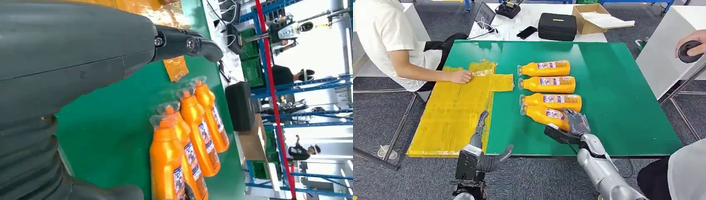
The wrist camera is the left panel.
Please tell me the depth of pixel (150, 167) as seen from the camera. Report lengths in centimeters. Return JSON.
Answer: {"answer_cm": 38.7}
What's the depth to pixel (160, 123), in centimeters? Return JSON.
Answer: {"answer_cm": 38.2}
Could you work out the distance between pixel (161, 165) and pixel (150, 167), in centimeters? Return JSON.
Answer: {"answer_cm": 4.5}
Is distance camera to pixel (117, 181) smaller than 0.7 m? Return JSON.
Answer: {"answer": true}
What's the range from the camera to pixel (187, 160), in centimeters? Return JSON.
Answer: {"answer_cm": 40.6}
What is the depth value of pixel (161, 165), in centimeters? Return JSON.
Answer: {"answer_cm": 35.5}
